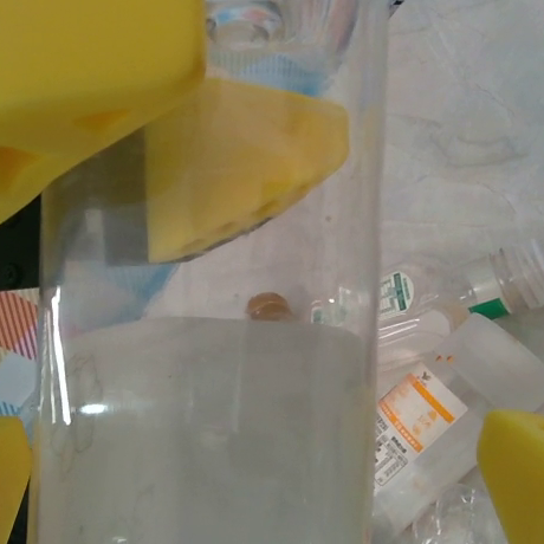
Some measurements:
To centre the white cap @ 503,371 in view, should the wrist camera pan left or right?
Answer:
right
Between the white cap @ 503,371 and the image centre, which has the smaller pixel x-coordinate, the object or the centre?
Answer:
the centre
